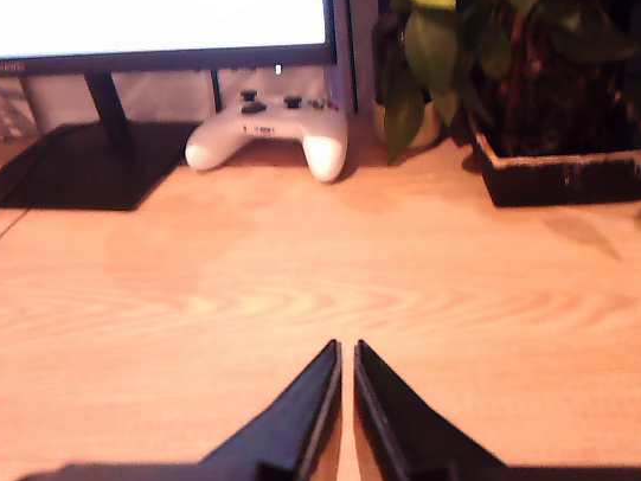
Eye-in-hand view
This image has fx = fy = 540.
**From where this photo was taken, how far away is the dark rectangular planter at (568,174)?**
Roughly 38.6 cm.

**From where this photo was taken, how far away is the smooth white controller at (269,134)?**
Roughly 49.7 cm.

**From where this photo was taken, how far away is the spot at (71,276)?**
Roughly 40.1 cm.

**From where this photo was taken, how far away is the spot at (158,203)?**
Roughly 48.0 cm.

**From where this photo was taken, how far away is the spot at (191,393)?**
Roughly 29.7 cm.

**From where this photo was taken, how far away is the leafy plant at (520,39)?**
Roughly 41.6 cm.

